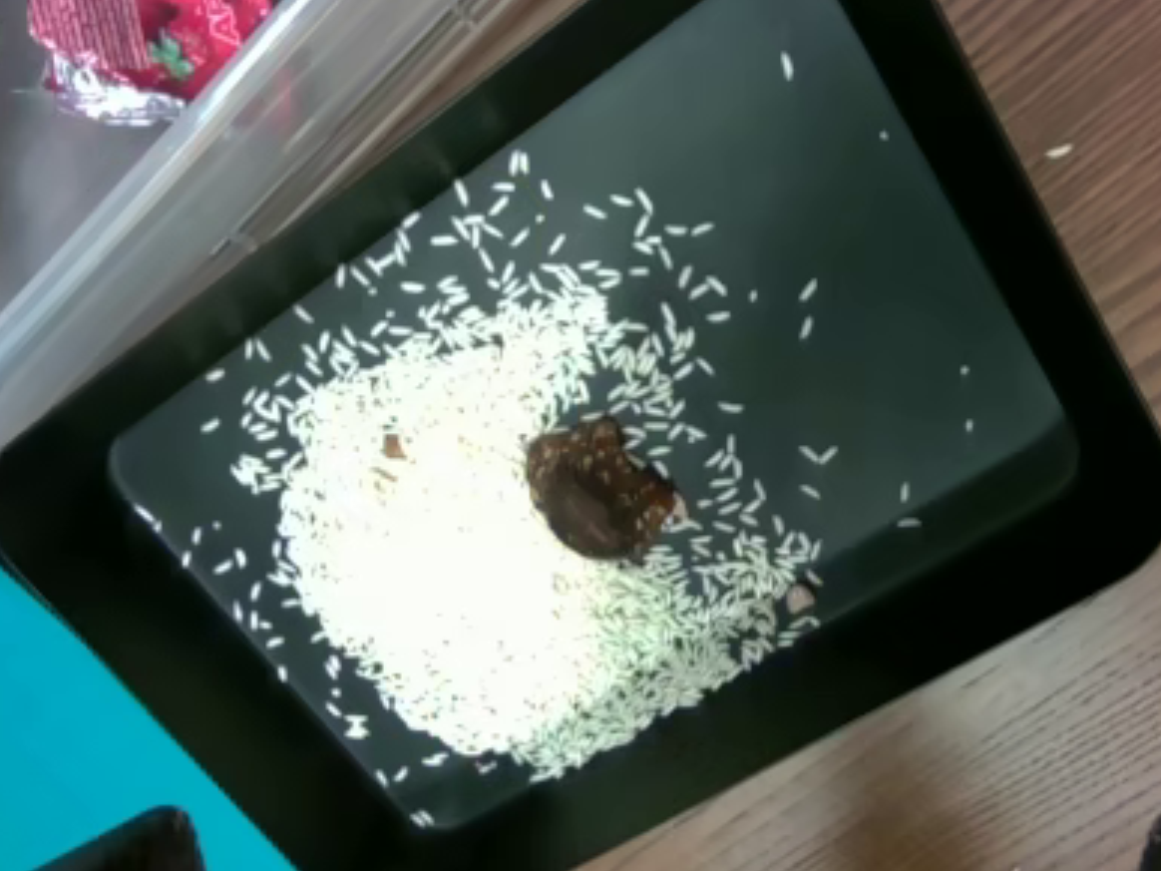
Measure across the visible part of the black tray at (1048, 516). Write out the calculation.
Real size ≈ 19.8 cm
Opposite edges: (400, 149), (733, 779)
Size in the image = √((733 - 400)² + (779 - 149)²) = 713 px
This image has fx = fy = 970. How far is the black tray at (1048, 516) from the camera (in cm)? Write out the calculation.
Distance from the camera = focal length · real size / size in the image = 970 · 19.8 / 713 = 26.9 cm
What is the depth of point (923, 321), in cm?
26.6
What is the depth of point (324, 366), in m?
0.28
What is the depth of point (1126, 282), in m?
0.26
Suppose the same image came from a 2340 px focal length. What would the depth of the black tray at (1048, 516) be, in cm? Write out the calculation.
Distance from the camera = focal length · real size / size in the image = 2340 · 19.8 / 713 = 65.0 cm
